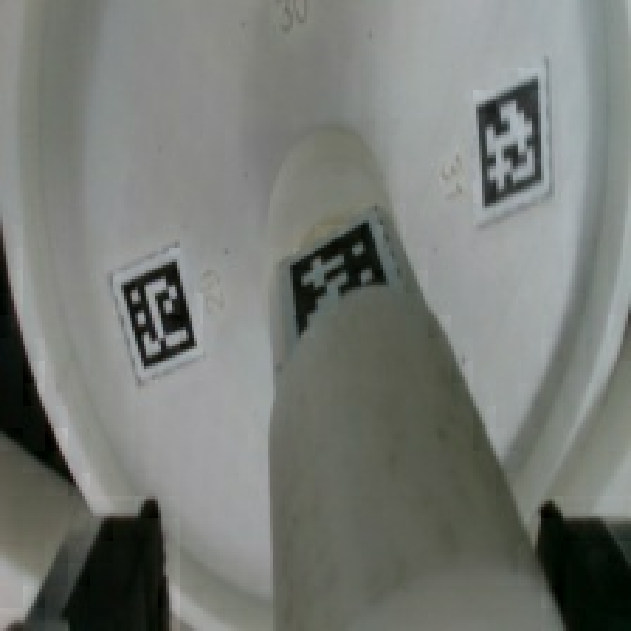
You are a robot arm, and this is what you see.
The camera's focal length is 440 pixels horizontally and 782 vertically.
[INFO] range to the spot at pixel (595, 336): 157mm
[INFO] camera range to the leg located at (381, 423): 69mm
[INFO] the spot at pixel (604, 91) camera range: 144mm
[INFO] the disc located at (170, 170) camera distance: 146mm
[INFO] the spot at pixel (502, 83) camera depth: 144mm
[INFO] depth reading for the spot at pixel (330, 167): 135mm
